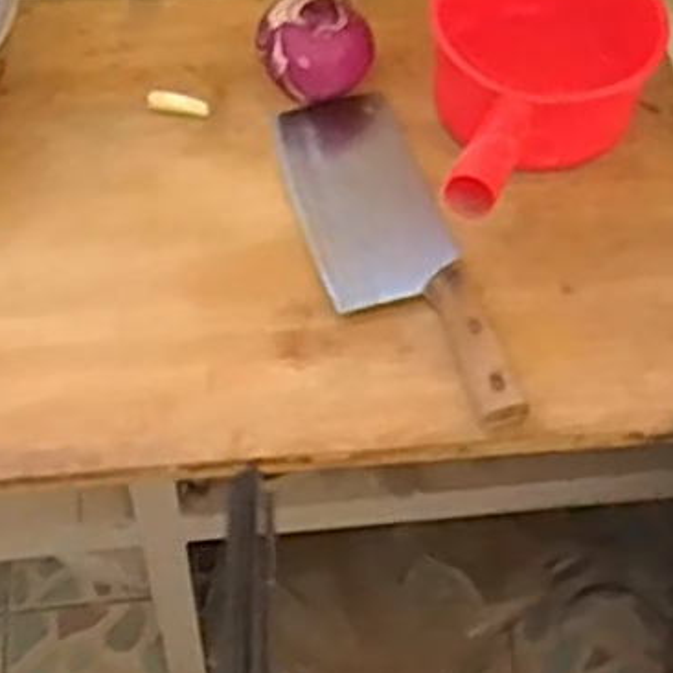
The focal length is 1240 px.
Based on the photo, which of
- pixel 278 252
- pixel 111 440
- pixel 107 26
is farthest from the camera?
pixel 107 26

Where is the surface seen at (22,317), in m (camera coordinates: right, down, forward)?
(-0.204, -0.013, 0.812)

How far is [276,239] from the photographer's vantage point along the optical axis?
0.85 meters

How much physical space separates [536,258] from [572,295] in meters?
0.04

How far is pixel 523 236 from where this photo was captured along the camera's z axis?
85.5cm

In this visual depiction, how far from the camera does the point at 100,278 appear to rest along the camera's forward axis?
32.75 inches

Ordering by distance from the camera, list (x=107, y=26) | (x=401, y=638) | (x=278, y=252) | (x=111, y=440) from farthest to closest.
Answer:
(x=401, y=638) > (x=107, y=26) > (x=278, y=252) > (x=111, y=440)

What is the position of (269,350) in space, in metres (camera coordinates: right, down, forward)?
(-0.043, 0.008, 0.806)

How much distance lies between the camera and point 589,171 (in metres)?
0.90

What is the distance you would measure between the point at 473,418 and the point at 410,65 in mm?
315

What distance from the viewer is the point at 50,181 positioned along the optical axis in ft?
2.87

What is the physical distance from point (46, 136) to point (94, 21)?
0.12 m

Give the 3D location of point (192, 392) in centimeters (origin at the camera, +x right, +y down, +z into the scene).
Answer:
(-9.1, 3.5, 79.2)

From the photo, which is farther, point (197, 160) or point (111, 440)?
point (197, 160)

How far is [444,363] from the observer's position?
0.80 metres

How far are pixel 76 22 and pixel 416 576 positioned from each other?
2.485 ft

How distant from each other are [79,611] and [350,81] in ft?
2.82

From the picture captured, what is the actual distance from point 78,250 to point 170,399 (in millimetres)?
131

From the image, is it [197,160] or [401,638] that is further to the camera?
[401,638]

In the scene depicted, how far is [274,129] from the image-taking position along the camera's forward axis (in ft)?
2.98

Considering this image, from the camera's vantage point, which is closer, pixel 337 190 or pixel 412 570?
pixel 337 190

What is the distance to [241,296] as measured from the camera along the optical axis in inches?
32.56

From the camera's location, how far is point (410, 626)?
139.9 centimetres
